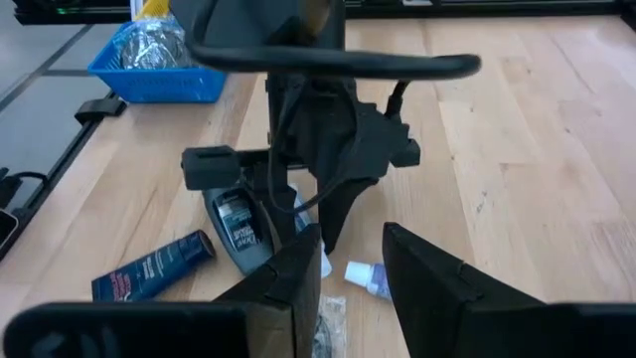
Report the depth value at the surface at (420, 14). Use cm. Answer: roughly 50.5 cm
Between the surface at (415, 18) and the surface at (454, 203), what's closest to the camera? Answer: the surface at (454, 203)
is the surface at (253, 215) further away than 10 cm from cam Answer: yes
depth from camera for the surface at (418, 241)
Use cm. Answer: roughly 8.9 cm
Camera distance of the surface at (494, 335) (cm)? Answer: roughly 4.8 cm
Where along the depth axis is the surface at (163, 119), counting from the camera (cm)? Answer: roughly 39.2 cm
